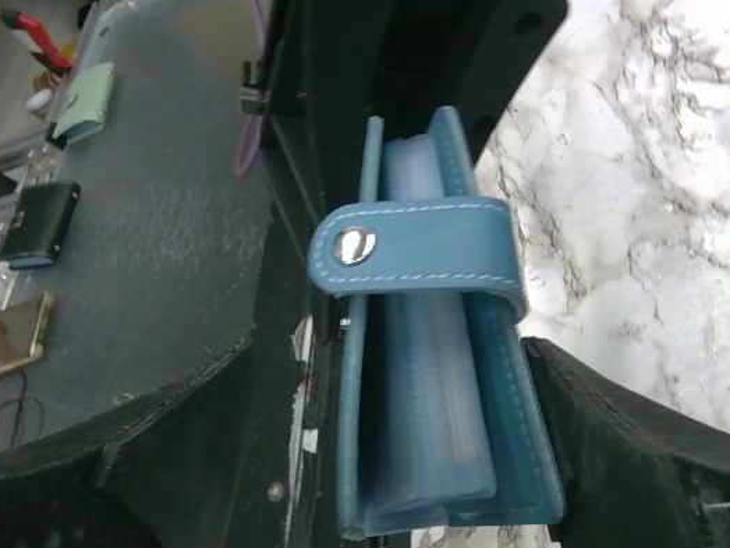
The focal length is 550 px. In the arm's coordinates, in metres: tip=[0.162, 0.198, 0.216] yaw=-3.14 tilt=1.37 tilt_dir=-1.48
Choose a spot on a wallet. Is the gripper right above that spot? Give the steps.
Wallet: pixel (442, 431)
Going straight down, the gripper lands at: (541, 466)
Offset right in the image ≈ 0.023 m (measured parallel to the ground, though from here the point appears left of the landing spot)
Offset up in the image ≈ -0.027 m (measured parallel to the ground, though from here the point appears above the landing spot)
Image right, in the arm's axes = (cos(yaw), sin(yaw)) = (cos(-3.14), sin(-3.14)) = (-1.000, -0.002)
Image up, in the arm's axes = (-sin(yaw), cos(yaw)) = (0.002, -1.000)
Move = offset right * image right + offset up * image up = 0.023 * (-1.000, -0.002) + (-0.027) * (0.002, -1.000) = (-0.023, 0.027) m
New position = tip + move = (0.162, 0.198) + (-0.023, 0.027) = (0.139, 0.225) m
Length of the move = sqrt((-0.023)^2 + 0.027^2) = 0.035 m
Lined up (within 0.02 m)? 0.035 >= 0.02, so no
